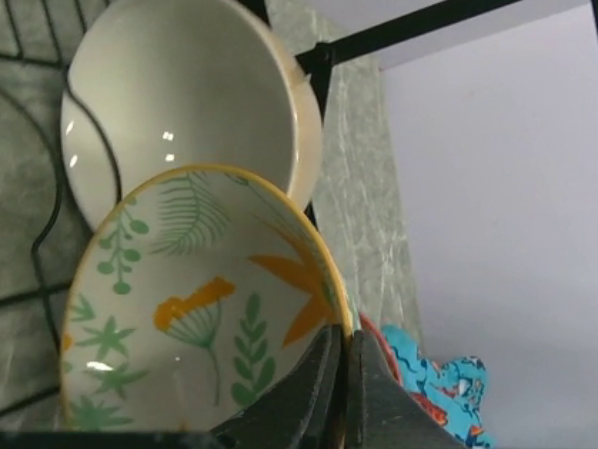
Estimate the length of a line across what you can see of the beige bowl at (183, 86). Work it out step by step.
Real size ≈ 11.0 cm
Edge pixels: (62, 111), (312, 87)
Size in the image = √((312 - 62)² + (111 - 87)²) = 251 px
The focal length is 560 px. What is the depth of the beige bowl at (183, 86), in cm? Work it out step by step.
Distance = focal length × real size / size in the image = 560 × 11.0 / 251 = 24.5 cm
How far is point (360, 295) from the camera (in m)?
0.532
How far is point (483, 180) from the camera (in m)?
0.676
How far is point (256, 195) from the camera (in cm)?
16.3
